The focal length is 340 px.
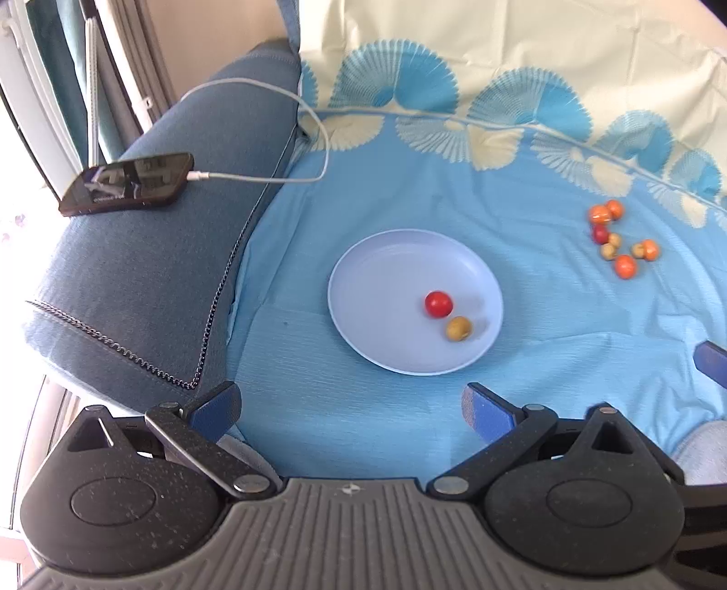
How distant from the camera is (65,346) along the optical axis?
0.187 meters

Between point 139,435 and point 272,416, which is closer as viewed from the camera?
point 139,435

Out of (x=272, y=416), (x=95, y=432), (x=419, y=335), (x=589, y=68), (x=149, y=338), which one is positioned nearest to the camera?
(x=95, y=432)

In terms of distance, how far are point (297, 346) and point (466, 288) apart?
20.8 cm

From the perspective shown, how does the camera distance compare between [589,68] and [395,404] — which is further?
[589,68]

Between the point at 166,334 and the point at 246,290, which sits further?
the point at 246,290

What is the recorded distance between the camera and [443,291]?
1.292ft

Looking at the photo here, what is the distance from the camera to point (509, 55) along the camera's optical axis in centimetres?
49.8

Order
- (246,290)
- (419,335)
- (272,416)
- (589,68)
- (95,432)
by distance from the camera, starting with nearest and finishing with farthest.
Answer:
(95,432) → (272,416) → (419,335) → (246,290) → (589,68)

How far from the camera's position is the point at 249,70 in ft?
1.607

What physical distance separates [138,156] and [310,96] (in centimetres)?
37.7

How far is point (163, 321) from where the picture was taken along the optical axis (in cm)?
26.0

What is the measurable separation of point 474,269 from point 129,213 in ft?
1.275

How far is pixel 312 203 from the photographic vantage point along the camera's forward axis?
1.607 feet

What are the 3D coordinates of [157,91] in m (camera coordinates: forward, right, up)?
(0.708, -0.582, 0.589)

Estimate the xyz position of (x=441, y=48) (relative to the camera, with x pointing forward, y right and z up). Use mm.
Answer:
(516, 153, 476)

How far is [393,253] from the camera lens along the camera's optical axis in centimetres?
42.2

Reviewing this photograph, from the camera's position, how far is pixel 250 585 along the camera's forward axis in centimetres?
3.2

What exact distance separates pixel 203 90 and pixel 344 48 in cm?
27.8

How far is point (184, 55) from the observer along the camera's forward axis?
2.256ft

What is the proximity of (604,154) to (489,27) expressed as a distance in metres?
0.365

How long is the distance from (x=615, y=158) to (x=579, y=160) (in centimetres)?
11.1

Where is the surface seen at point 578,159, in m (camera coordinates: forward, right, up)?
(0.572, 0.456, 0.289)
